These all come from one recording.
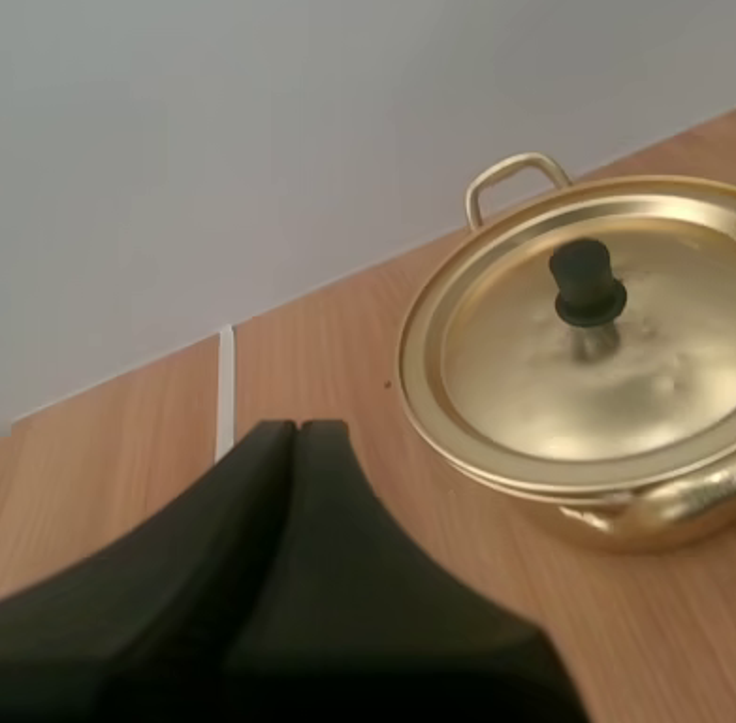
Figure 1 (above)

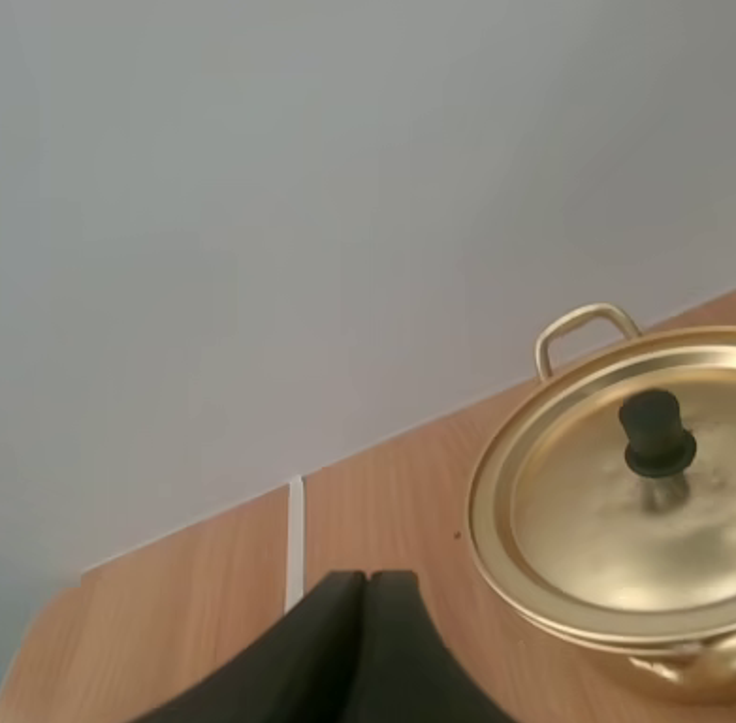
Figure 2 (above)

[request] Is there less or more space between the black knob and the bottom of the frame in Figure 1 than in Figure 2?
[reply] more
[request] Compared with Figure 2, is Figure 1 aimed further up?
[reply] no
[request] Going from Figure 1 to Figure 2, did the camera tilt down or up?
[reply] up
